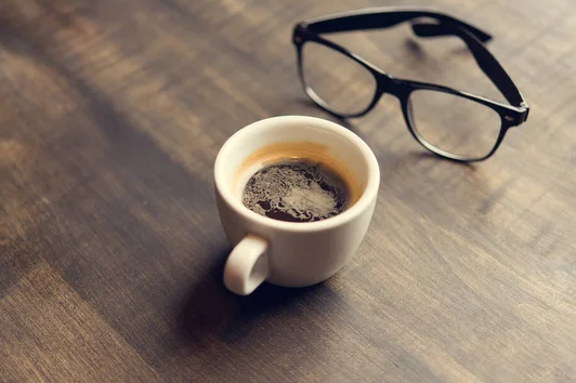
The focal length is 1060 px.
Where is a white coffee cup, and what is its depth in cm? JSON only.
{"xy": [292, 237], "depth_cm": 46.5}
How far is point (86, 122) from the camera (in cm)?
58.9
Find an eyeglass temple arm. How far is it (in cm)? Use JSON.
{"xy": [385, 22], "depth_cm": 63.3}
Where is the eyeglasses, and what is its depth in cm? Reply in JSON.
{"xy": [418, 98], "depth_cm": 59.7}
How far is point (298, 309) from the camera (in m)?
0.502
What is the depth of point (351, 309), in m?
0.503
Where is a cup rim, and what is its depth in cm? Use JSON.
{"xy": [287, 224], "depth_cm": 46.4}
